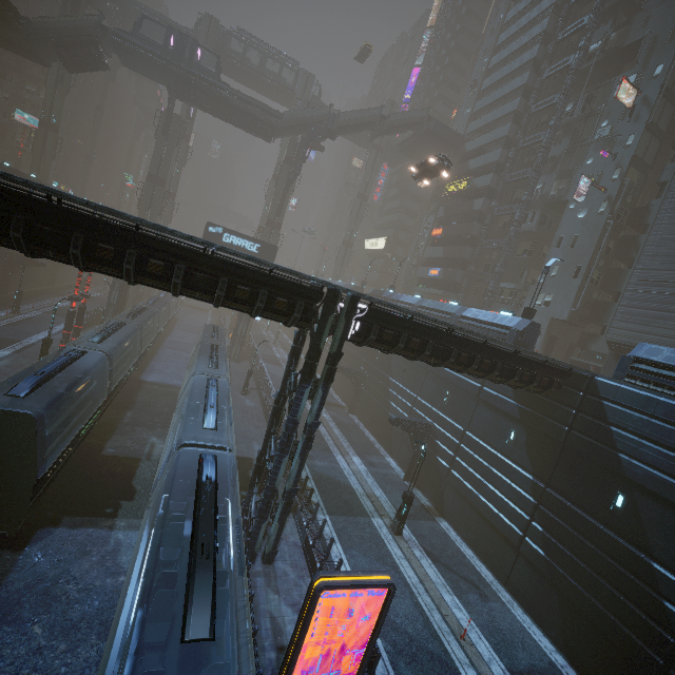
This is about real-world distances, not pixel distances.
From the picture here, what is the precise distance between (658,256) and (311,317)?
27.6 m

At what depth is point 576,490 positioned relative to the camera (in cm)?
1586

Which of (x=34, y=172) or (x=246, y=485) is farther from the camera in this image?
(x=34, y=172)

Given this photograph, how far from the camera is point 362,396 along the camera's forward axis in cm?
3644

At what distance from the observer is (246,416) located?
28.1 metres

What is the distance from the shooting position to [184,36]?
119ft

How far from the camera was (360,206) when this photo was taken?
207 ft

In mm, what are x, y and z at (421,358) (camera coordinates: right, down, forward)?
(3593, 881, 14461)

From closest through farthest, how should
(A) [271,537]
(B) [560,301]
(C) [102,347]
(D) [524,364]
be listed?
(A) [271,537], (D) [524,364], (C) [102,347], (B) [560,301]

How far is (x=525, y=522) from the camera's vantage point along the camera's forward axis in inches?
685

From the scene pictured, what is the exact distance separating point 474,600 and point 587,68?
50484mm

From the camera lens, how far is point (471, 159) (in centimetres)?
4531

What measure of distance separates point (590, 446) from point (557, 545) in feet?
16.1

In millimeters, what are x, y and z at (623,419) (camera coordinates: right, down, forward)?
(12475, 3561, 14703)

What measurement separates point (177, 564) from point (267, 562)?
5966 mm

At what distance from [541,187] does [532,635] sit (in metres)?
40.1

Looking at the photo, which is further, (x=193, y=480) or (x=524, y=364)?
(x=524, y=364)

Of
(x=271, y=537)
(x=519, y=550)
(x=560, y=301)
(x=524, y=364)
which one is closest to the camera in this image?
(x=271, y=537)

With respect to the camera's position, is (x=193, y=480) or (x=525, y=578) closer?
(x=193, y=480)

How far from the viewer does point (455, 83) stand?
63.4m

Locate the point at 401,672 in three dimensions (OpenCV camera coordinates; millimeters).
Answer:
(2239, 11751, 11844)

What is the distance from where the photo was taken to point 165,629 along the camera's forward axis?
746cm

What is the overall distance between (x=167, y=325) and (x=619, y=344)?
158ft
